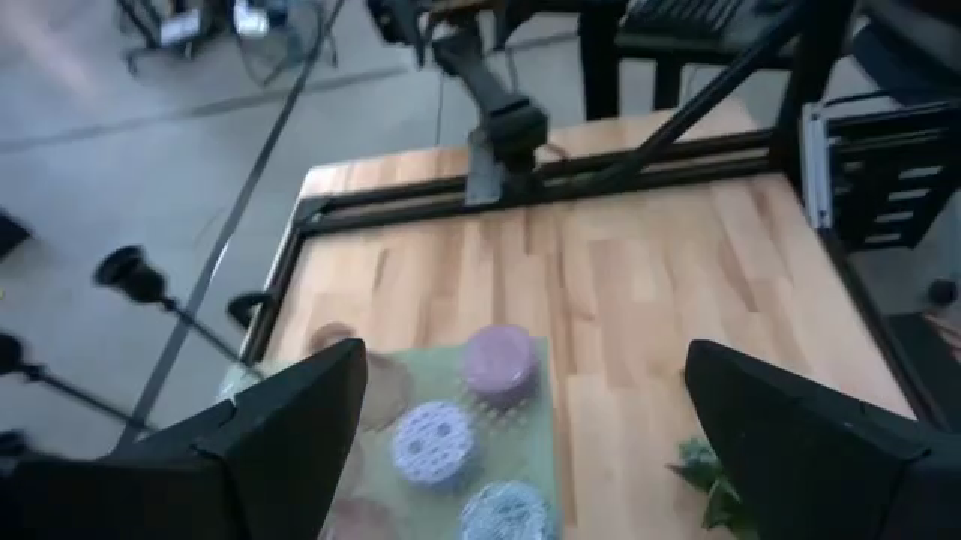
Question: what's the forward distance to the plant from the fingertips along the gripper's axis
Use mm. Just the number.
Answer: 259

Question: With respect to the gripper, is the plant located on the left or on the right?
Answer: right

